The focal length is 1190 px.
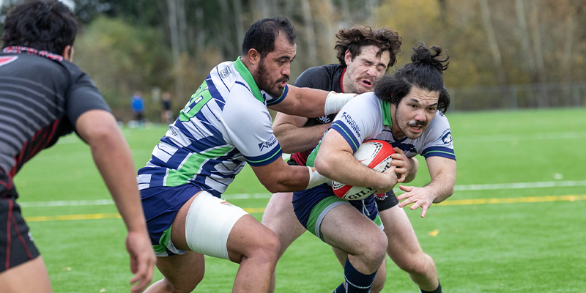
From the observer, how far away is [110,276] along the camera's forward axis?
12.5 meters

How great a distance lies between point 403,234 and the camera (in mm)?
9695

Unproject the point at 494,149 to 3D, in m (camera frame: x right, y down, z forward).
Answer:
(5.72, 0.09, 33.75)

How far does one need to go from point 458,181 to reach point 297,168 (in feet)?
52.3

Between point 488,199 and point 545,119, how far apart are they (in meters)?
41.6

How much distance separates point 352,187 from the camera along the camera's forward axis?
27.2ft

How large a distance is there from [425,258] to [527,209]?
27.4ft

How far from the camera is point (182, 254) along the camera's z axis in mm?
8016

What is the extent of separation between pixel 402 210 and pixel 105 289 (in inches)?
126

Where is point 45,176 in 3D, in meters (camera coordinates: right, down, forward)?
(-6.11, 0.75, 29.34)

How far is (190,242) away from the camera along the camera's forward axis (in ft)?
23.7

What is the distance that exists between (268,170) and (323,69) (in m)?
2.83

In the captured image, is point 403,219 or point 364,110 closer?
point 364,110

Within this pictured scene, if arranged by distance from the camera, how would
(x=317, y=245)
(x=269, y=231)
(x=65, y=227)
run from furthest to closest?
(x=65, y=227), (x=317, y=245), (x=269, y=231)

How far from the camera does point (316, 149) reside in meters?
8.95

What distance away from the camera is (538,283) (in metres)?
11.0

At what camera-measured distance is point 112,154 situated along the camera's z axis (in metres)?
4.98

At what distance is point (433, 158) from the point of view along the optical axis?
330 inches

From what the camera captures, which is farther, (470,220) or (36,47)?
(470,220)

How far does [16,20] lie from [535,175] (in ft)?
64.2

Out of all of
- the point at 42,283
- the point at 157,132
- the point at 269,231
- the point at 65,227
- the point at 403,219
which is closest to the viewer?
the point at 42,283

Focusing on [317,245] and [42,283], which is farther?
[317,245]

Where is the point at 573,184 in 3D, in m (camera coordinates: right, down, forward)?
(5.07, 0.68, 21.55)
